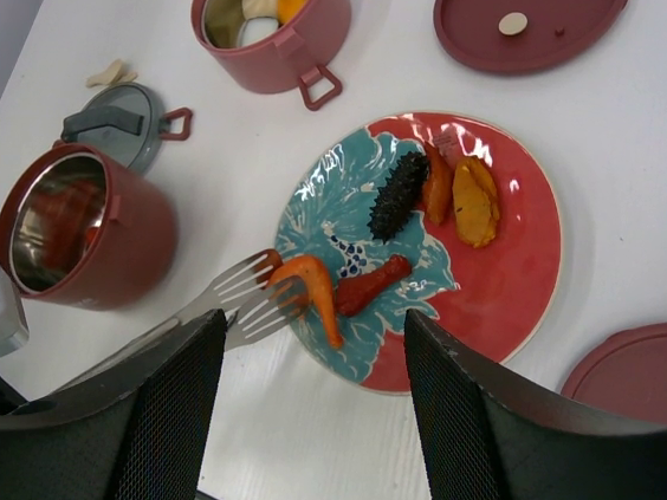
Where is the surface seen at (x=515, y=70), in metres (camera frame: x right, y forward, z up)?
(0.141, 0.362, 0.140)

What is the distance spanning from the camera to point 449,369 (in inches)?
3.83

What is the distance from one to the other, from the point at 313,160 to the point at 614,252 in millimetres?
248

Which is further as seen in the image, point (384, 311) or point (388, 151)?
point (388, 151)

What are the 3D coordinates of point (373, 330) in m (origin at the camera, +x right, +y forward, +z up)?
(0.029, 0.343, -0.059)

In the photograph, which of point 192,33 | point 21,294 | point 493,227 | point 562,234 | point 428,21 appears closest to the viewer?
point 562,234

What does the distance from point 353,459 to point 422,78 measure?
0.32m

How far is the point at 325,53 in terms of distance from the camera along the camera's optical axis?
1.438 feet

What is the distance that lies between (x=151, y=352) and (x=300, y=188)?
29.5cm

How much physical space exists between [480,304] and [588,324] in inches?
2.67

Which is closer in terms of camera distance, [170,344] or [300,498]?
[170,344]

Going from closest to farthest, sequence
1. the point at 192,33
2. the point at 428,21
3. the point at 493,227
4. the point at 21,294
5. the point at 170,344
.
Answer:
the point at 170,344 → the point at 493,227 → the point at 21,294 → the point at 428,21 → the point at 192,33

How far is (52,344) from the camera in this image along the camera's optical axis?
0.48 meters

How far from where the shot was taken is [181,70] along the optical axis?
1.743 feet

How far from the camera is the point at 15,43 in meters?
0.74

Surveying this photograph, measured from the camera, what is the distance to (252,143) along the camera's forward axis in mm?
457

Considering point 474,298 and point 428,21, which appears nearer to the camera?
point 474,298

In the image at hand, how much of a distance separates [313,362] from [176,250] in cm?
18.8

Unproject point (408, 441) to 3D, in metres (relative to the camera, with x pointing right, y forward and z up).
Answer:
(0.052, 0.322, -0.134)

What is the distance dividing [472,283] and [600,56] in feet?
0.65

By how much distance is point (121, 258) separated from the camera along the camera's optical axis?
38.8 centimetres

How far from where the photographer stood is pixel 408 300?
34.2cm

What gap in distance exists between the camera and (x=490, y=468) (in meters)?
0.07
